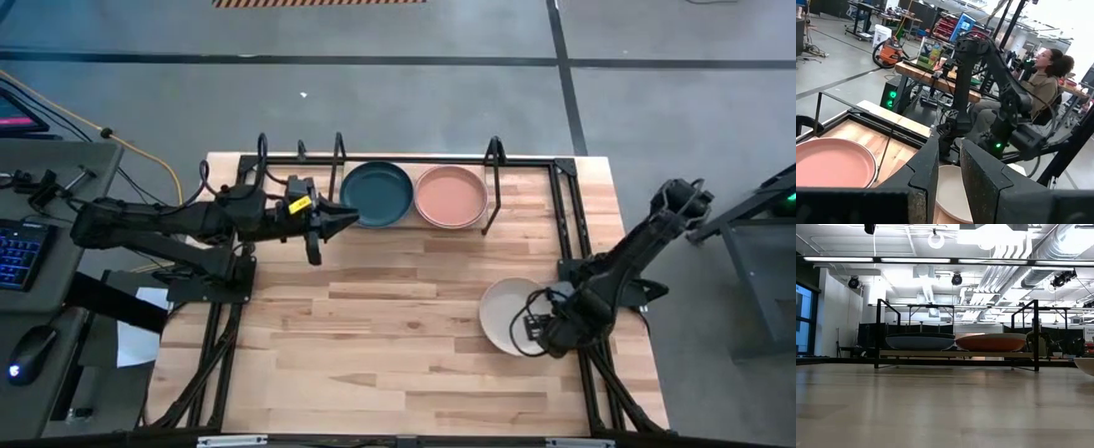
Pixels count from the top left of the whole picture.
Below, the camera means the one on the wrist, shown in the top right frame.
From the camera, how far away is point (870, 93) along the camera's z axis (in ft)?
10.017

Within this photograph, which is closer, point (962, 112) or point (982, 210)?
point (982, 210)

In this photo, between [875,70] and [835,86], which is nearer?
[835,86]

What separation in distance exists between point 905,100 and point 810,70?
6.128 feet

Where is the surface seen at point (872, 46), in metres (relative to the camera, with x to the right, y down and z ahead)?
(-2.044, -1.833, 5.507)

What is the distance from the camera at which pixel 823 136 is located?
1.952 ft

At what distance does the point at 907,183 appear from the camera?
6.0cm

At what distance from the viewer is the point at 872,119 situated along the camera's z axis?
2.492 ft

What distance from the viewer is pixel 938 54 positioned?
1.849 metres

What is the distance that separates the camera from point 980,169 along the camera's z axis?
7.3 cm

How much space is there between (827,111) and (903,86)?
3.387ft

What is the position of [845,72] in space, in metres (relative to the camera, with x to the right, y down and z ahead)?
(-1.745, -0.691, 3.411)

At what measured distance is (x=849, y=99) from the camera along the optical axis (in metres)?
2.683

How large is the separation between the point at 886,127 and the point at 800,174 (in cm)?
36.8

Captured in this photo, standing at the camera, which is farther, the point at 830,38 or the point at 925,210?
the point at 830,38

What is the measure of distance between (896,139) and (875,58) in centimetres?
418.8

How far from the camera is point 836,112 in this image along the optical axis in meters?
2.285
